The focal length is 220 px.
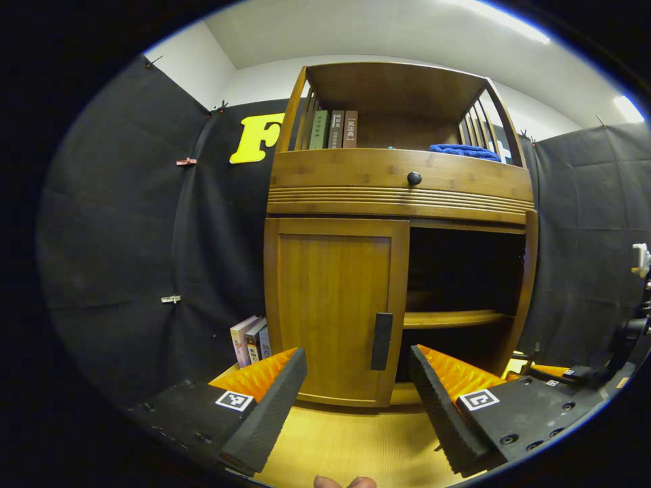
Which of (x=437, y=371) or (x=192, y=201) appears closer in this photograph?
(x=437, y=371)

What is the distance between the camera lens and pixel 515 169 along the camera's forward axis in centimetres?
30.7

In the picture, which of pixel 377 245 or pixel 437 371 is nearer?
pixel 437 371

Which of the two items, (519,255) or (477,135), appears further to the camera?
(477,135)

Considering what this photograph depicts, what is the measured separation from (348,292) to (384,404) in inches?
14.83

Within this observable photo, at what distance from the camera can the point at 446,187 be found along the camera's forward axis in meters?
0.349

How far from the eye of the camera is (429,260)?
69.4 centimetres

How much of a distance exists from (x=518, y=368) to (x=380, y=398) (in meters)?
0.530

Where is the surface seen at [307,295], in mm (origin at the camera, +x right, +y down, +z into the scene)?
(-38, 115, 421)

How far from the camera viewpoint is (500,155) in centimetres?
41.1

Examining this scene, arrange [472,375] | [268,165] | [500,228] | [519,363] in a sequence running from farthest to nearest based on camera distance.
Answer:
[268,165], [519,363], [500,228], [472,375]

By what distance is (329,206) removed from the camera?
0.401m

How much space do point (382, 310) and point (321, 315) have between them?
0.123m

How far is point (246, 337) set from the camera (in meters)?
0.596

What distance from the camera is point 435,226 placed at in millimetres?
367

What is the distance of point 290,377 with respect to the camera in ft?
0.360

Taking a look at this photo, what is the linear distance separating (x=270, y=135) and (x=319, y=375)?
1070 millimetres

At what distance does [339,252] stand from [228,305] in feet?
2.626

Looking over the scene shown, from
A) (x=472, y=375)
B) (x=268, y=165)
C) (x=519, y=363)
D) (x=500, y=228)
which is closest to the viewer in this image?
(x=472, y=375)

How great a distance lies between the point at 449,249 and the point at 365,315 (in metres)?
0.478

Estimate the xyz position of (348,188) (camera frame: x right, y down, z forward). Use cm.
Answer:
(4.2, -11.8, 39.5)

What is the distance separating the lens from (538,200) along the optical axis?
746mm

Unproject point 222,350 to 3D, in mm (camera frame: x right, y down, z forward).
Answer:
(-593, 650, 971)
